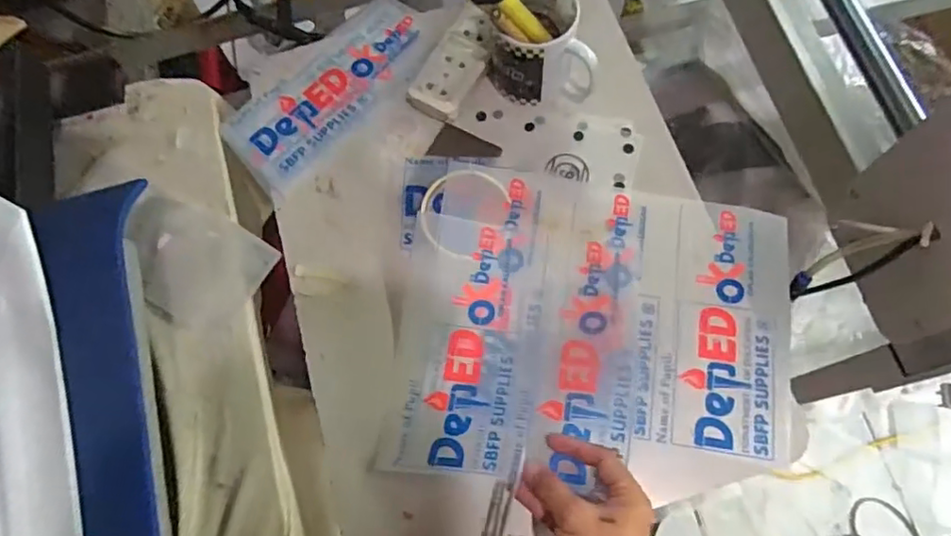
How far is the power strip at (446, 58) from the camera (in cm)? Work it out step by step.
Edge pixels: (486, 16), (425, 113)
Real size ≈ 12.0 cm
Apparent size = √((486 − 425)² + (113 − 16)²) = 115 px
Focal length ≈ 600 px
Distance from the camera = focal length × real size ÷ apparent size = 600 × 12.0 ÷ 115 = 62.6 cm
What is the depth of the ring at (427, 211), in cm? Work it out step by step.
Edge pixels: (496, 179), (431, 245)
Real size ≈ 8.9 cm
Apparent size = √((496 − 431)² + (245 − 179)²) = 93 px
Distance from the camera = focal length × real size ÷ apparent size = 600 × 8.9 ÷ 93 = 57.4 cm
